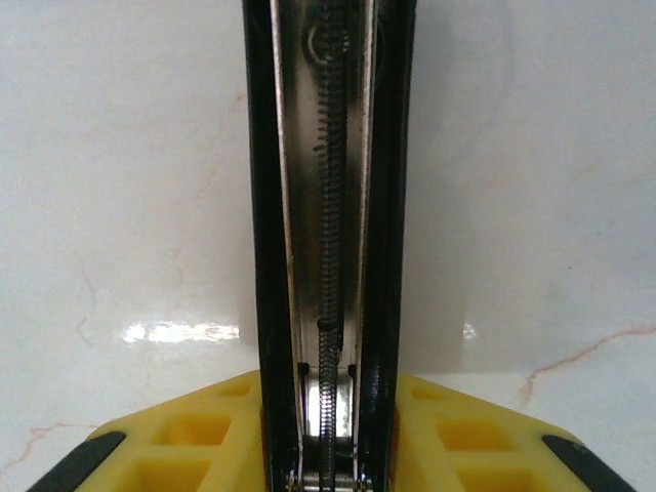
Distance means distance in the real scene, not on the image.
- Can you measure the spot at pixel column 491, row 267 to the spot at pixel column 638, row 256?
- About 3.0 centimeters
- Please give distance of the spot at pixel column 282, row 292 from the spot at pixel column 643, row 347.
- About 8.4 centimeters
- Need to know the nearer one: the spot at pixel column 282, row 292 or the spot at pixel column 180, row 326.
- The spot at pixel column 282, row 292
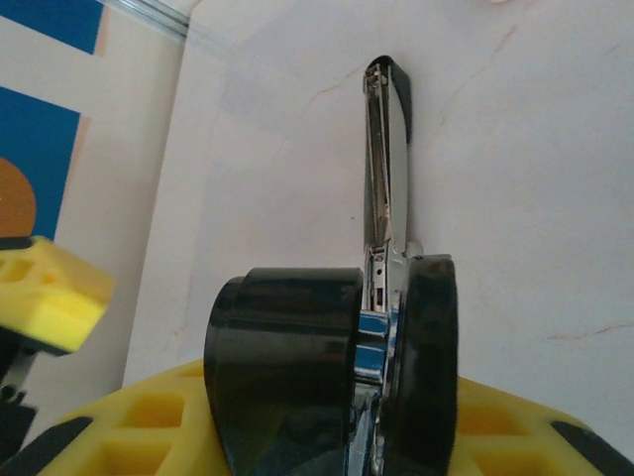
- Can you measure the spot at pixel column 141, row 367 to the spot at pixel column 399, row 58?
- About 55.3 centimeters
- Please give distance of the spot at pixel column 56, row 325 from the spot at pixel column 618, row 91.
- About 27.3 centimeters
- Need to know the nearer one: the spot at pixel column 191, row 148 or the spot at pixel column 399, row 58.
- The spot at pixel column 399, row 58
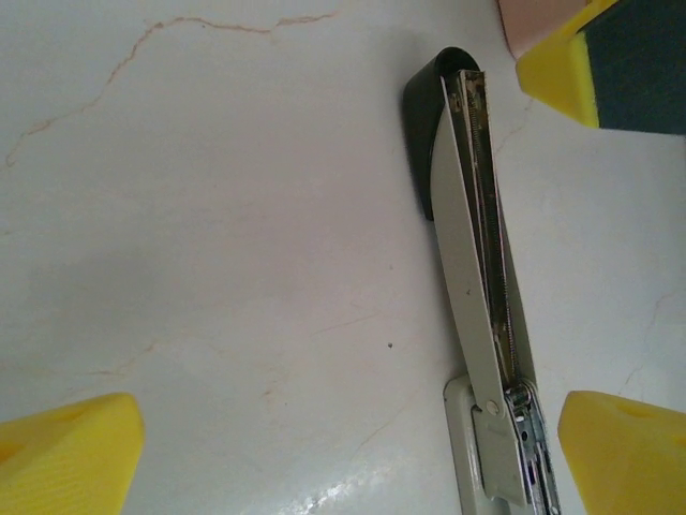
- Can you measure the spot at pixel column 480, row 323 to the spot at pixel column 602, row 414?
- About 8.7 centimeters
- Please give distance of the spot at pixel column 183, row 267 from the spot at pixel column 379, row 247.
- About 7.7 centimeters
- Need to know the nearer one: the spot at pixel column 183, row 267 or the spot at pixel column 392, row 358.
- The spot at pixel column 183, row 267
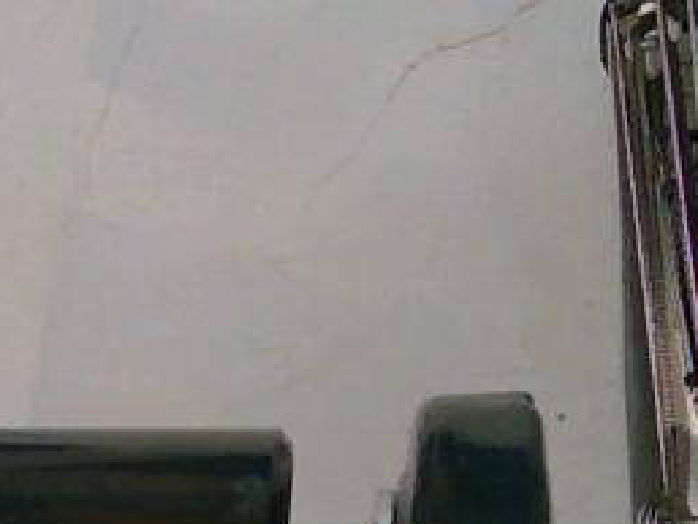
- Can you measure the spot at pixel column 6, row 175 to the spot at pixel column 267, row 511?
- About 59.7 centimeters
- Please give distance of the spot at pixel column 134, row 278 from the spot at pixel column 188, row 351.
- About 6.3 centimeters
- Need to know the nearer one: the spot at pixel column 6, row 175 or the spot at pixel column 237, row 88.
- The spot at pixel column 237, row 88
